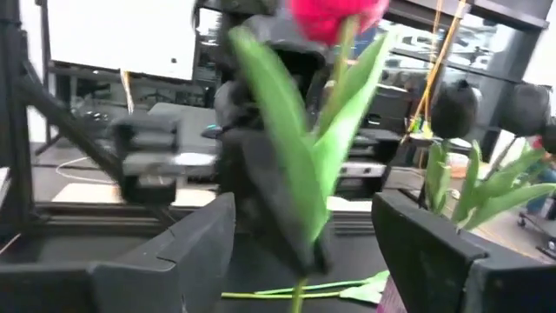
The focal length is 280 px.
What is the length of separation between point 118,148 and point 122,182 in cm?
2.2

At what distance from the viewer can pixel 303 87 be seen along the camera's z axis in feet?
0.601

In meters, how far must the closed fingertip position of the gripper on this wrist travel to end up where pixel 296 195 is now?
0.011

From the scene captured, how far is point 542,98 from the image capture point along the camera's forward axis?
23.3cm

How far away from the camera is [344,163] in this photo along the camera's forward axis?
189mm

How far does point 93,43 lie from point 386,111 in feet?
8.638

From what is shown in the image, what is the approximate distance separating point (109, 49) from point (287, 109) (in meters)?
3.090

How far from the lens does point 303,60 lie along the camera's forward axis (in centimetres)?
17.0

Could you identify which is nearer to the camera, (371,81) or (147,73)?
(371,81)

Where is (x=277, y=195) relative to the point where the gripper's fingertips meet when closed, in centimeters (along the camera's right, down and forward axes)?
(-1.3, -0.1, 2.0)

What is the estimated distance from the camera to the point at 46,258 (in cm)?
38.1

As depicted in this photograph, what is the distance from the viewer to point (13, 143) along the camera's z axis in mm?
381

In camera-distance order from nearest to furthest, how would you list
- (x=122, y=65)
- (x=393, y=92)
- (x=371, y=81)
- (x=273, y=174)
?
1. (x=371, y=81)
2. (x=273, y=174)
3. (x=393, y=92)
4. (x=122, y=65)

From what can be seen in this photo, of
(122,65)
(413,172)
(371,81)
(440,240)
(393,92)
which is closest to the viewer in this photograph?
(440,240)

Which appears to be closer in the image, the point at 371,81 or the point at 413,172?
the point at 371,81

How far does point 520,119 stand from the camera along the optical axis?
239 millimetres

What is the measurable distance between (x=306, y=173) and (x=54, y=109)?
42.3 centimetres

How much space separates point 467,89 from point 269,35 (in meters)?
0.172

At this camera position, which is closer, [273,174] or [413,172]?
[273,174]

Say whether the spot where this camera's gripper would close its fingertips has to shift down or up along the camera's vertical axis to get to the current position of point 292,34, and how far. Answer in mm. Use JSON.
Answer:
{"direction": "up", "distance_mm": 88}

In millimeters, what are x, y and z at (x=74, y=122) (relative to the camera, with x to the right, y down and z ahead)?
(-296, -49, 396)

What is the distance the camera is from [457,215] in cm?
26.1

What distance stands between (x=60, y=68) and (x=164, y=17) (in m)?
1.085

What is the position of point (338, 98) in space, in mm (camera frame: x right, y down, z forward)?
(23, -24, 118)

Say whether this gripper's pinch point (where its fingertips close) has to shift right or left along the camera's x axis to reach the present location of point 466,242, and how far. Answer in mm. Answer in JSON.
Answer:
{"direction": "right", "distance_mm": 34}

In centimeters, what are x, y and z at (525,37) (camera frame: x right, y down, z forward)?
(369.3, -181.5, 428.3)

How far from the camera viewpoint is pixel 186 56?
2740 mm
